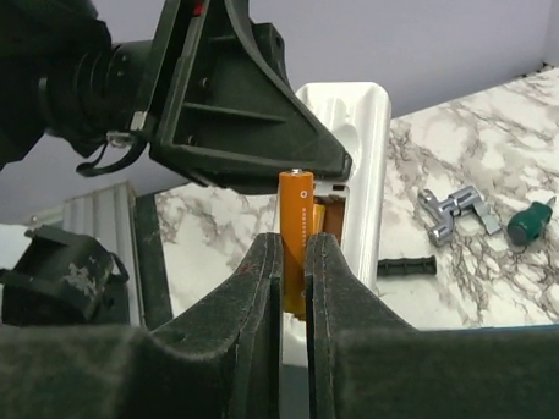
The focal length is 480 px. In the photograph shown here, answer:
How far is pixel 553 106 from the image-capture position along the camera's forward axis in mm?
692

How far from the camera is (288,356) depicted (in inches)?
7.82

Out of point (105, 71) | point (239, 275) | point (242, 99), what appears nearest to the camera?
point (239, 275)

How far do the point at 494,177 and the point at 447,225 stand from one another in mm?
126

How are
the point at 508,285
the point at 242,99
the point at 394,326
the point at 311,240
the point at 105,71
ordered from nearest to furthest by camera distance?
the point at 394,326 → the point at 311,240 → the point at 242,99 → the point at 105,71 → the point at 508,285

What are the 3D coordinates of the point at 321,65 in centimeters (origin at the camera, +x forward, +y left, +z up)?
(70.3, -6.2, 21.5)

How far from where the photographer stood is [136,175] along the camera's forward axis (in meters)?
0.734

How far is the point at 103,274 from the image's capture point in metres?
0.446

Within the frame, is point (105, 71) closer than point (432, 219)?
Yes

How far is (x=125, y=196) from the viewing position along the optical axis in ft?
2.346

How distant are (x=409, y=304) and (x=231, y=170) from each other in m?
0.325

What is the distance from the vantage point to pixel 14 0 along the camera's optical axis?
0.776 ft

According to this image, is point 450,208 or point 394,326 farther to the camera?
point 450,208

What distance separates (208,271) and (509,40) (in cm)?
63.2

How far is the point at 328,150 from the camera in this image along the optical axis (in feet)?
0.672

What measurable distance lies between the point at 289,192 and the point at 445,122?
634 millimetres

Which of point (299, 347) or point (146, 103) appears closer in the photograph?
point (299, 347)

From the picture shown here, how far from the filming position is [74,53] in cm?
26.6

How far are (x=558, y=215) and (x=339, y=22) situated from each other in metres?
0.390

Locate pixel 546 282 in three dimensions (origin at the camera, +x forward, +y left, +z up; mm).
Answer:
(469, -271, -75)

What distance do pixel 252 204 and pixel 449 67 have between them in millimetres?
414

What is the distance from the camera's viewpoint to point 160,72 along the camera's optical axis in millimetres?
231

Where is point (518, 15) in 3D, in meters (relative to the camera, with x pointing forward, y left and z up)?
(0.752, -0.398, 0.325)
